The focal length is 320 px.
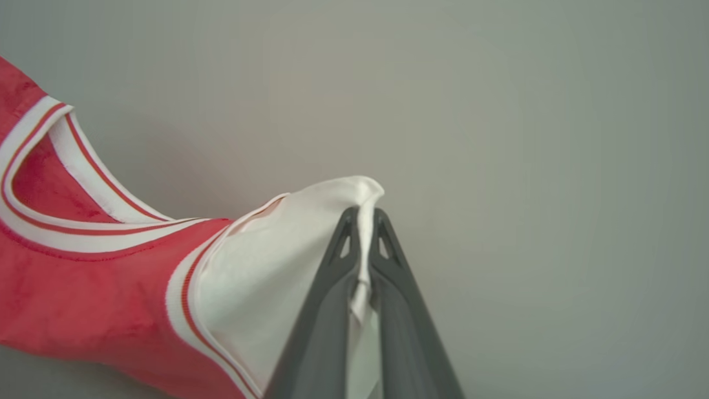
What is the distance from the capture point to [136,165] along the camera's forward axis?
1.284 feet

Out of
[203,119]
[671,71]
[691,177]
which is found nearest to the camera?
[671,71]

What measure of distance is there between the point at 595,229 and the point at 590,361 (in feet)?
0.658

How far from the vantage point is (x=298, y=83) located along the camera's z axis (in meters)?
0.283

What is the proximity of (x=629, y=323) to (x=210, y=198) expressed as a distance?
19.32 inches

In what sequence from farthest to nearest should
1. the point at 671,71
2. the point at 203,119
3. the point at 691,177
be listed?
the point at 203,119 > the point at 691,177 > the point at 671,71

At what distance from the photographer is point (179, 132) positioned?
348mm

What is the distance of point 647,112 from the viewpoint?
228mm

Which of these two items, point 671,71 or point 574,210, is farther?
point 574,210

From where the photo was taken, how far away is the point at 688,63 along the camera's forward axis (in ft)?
0.698

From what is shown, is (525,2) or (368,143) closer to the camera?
(525,2)

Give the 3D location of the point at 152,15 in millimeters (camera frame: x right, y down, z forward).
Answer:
(-188, -171, 283)

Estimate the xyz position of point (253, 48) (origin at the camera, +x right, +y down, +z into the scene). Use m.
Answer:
(-0.090, -0.134, 0.277)

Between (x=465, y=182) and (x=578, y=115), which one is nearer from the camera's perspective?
(x=578, y=115)

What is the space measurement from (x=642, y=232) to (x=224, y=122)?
0.409 metres

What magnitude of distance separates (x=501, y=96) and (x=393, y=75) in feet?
0.283

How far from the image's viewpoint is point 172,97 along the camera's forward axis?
325mm

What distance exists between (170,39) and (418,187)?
0.275 m

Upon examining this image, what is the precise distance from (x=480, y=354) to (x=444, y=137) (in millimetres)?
303

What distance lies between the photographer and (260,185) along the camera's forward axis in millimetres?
358

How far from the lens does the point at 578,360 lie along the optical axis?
0.383m

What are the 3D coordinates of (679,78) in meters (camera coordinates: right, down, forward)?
(0.230, -0.085, 0.214)

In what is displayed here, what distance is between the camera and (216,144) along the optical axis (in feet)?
1.127
